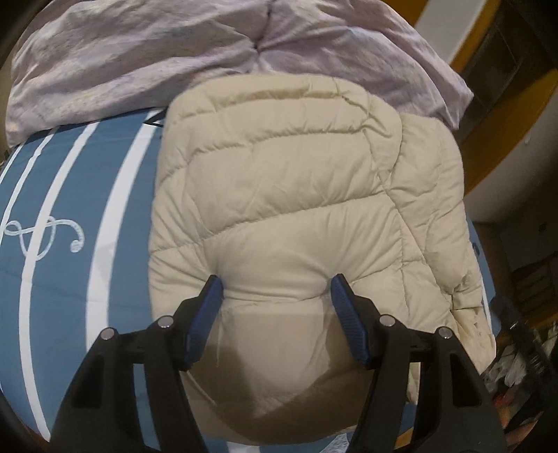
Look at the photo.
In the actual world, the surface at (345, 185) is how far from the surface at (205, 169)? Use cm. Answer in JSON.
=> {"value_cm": 8.1}
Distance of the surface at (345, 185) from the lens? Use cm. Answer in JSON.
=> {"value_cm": 12.0}
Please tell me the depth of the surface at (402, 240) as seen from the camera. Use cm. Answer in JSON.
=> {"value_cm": 12.9}
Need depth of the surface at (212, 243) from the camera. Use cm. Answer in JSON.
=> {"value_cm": 11.1}
